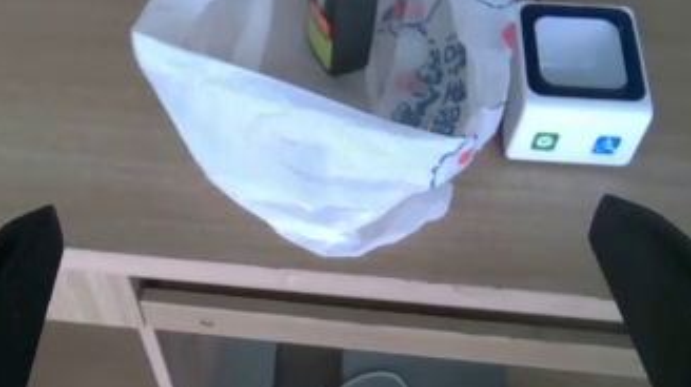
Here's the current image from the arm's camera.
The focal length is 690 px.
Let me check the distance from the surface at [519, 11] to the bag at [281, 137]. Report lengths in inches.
around 9.3 inches
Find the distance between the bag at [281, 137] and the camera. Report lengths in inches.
around 17.2 inches
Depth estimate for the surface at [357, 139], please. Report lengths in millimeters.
around 436 millimeters
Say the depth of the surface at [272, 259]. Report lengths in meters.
around 0.477 meters
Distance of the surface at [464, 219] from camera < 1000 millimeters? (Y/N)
Y
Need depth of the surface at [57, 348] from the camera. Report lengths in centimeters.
around 103.3 centimeters
